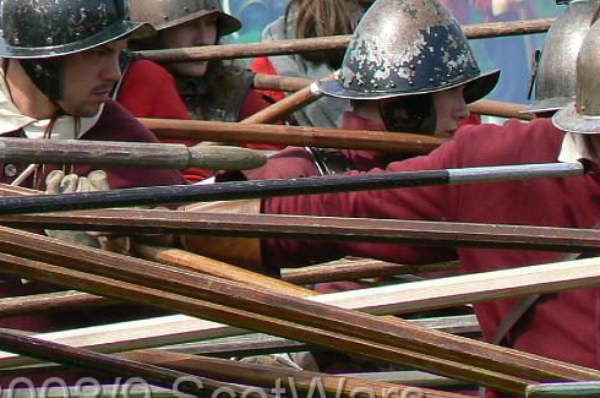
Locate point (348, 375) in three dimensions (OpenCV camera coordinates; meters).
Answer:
(0.11, 0.39, 8.28)

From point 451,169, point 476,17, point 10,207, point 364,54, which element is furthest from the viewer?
point 476,17

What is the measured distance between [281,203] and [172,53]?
4924mm

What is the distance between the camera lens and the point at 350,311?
25.5 feet

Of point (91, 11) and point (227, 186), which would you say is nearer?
point (227, 186)

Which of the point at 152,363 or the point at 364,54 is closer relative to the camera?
the point at 152,363

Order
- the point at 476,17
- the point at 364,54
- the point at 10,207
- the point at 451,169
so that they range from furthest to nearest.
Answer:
the point at 476,17 > the point at 364,54 > the point at 451,169 > the point at 10,207

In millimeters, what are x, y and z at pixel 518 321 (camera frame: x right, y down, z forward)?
(504, 282, 8669)

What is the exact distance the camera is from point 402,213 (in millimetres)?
8881

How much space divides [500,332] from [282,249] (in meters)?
0.57

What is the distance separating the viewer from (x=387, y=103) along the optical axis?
35.4 feet

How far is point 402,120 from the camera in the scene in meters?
10.8

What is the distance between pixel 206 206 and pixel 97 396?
1442 millimetres

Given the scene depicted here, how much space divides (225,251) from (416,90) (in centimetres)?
203

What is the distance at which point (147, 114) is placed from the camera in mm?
12130

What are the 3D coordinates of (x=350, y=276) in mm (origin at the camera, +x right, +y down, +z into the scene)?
(134, 204, 9931)

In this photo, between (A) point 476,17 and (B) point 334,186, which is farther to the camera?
(A) point 476,17

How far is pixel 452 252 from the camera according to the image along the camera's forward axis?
927 centimetres

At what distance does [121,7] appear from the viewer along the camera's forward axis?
10.1 meters

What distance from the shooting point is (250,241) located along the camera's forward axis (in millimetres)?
8800

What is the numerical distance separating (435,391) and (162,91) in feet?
14.3

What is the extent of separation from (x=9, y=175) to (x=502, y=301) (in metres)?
1.43

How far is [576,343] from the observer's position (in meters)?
8.61
